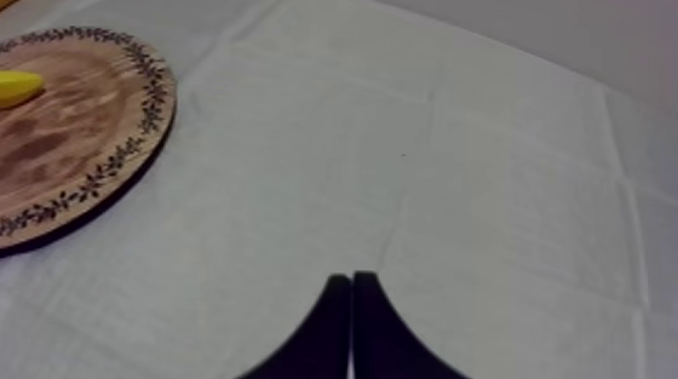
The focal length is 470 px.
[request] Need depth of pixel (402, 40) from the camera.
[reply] 53.8 cm
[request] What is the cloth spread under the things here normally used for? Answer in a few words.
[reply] Covering and protecting a table
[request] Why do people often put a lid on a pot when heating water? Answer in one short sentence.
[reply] A lid keeps the heat in so the water boils sooner.
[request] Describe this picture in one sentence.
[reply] A dark two-fingered gripper points over a table with a pale cloth, and a round wooden board with a leafy border and something yellow on it sits at the left.
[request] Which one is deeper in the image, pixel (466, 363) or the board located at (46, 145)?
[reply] The board located at (46, 145)
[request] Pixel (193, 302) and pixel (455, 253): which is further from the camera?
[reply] Pixel (455, 253)
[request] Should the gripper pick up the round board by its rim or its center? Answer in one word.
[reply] Rim
